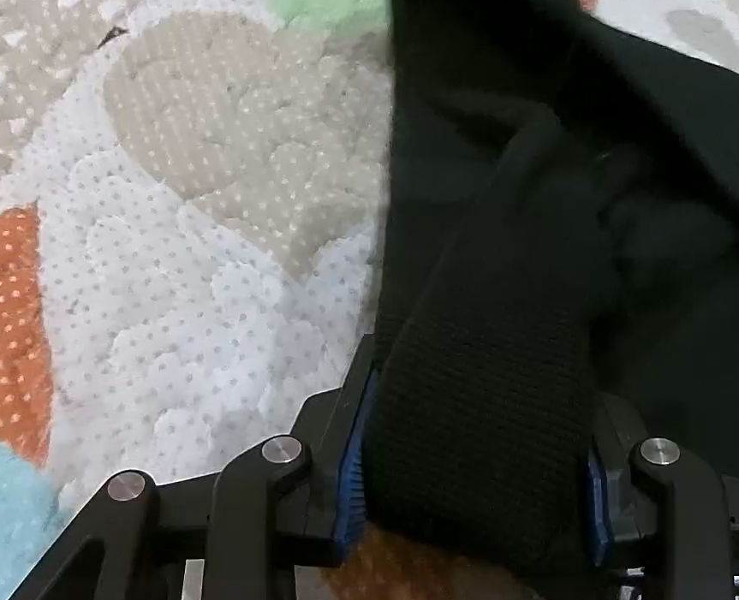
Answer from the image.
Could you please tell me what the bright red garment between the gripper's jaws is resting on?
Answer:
The garment is actually black, and it is resting on a quilted, patterned fabric.
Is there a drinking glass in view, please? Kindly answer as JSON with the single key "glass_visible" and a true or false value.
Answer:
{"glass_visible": false}
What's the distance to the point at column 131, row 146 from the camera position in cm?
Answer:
about 16.1 cm
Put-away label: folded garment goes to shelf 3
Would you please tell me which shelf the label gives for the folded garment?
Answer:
Shelf 3
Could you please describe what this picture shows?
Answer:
A two-jawed gripper is holding part of a dark piece of clothing over a colourful quilted fabric with dotted patterns.
